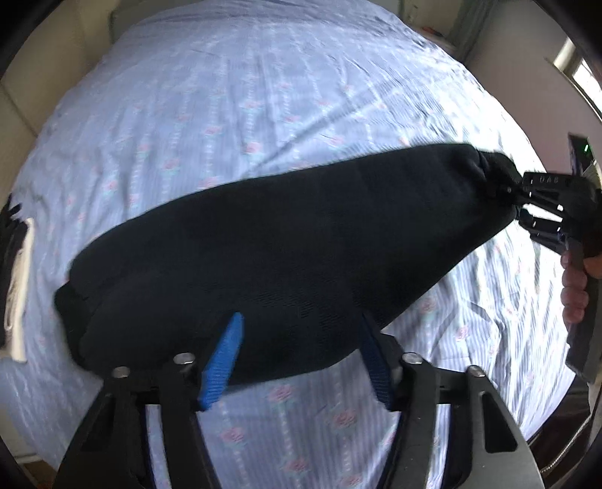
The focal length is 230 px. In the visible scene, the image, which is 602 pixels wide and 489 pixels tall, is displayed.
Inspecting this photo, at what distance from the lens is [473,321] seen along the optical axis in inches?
7.81

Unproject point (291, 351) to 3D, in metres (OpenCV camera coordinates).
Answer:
(-0.005, 0.074, 0.170)

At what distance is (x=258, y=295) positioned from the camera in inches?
6.74

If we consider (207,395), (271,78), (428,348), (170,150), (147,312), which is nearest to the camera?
(207,395)

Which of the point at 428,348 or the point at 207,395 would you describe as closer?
the point at 207,395

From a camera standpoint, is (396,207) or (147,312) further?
(396,207)

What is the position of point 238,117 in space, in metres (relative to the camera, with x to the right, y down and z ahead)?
(-0.077, -0.184, 0.260)

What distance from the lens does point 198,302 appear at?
16.5 cm

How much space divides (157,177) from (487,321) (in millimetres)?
430

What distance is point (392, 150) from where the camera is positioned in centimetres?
22.5

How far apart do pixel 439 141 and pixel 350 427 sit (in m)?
0.387

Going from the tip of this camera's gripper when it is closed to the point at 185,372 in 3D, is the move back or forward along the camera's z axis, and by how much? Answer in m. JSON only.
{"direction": "back", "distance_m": 0.066}

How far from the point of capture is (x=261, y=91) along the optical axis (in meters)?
0.280

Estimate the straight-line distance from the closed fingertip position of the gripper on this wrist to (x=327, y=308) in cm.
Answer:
5.3

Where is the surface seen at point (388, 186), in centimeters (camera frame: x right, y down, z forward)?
(9.0, -6.9, 20.8)

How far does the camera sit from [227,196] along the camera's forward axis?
0.193m

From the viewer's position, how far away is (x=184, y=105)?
26.9cm

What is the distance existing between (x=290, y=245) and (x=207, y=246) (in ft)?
0.221

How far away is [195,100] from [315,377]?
39.5 centimetres

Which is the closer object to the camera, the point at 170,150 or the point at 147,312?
the point at 147,312

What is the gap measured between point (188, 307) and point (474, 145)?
475 millimetres

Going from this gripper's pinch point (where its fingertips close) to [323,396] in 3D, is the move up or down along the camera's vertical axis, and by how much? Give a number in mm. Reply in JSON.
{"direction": "down", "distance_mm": 88}

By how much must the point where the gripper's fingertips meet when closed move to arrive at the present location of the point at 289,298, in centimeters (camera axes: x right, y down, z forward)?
(-0.5, -0.3, 4.2)

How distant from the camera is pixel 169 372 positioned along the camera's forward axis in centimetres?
6.3

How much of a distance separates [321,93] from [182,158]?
0.726 ft

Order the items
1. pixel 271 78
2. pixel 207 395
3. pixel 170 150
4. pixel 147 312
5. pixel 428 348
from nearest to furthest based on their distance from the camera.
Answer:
pixel 207 395
pixel 147 312
pixel 428 348
pixel 170 150
pixel 271 78

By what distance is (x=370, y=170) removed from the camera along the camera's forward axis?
215mm
